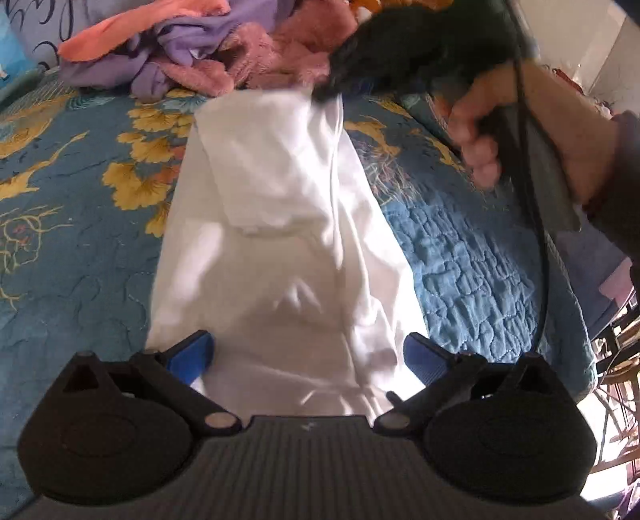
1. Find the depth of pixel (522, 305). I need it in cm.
25.0 centimeters
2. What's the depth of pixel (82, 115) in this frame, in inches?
9.8 inches
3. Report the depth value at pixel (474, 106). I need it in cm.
13.4 centimeters
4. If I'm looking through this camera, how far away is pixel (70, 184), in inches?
7.6 inches
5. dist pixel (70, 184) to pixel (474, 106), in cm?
31.0 centimeters
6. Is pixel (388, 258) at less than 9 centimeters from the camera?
no
